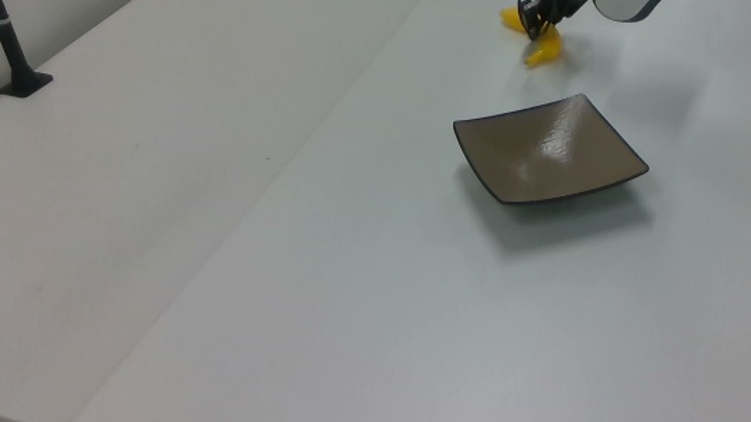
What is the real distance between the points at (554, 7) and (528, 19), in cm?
4.6
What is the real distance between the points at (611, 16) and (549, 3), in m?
0.210
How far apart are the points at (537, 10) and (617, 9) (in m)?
0.268
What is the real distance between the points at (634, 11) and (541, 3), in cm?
23.8
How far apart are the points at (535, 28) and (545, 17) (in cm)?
4.7
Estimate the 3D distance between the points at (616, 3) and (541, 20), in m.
0.269
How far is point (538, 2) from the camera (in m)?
1.430
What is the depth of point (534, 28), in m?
1.505
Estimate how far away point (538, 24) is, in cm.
148.5
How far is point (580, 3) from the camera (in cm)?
148.5
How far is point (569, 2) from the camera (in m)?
1.405
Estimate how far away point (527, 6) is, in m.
1.431
